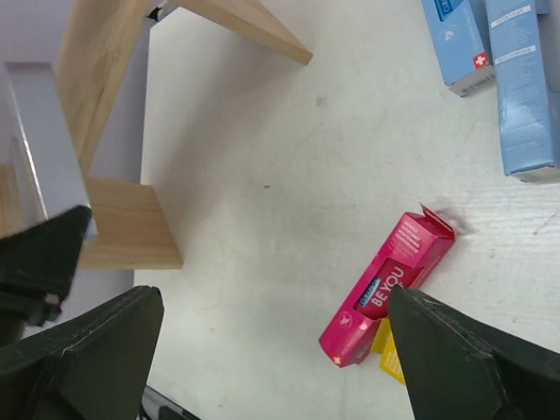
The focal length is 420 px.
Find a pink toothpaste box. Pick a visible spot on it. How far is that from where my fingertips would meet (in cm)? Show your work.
Where the fingertips would meet: pixel (267, 286), depth ~ 14.9 cm
Pink toothpaste box: pixel (421, 237), depth ~ 34.9 cm
Ahead = object depth - fingertip depth = 34.9 - 14.9 = 20.0 cm
Right of the fingertips ~ 12.4 cm
Down from the fingertips ~ -1.5 cm
Straight-line distance = sqrt(ahead**2 + right**2 + down**2) = sqrt(20.0**2 + 12.4**2 + (-1.5)**2) = 23.6 cm
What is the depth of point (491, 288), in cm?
33.5
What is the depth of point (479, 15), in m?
0.33
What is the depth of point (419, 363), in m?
0.12
